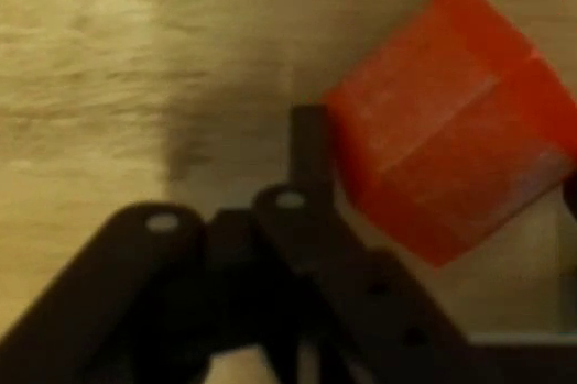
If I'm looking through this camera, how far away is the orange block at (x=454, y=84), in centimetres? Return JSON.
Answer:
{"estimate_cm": 14.4}
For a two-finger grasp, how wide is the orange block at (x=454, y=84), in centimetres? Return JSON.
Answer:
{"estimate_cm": 4.3}
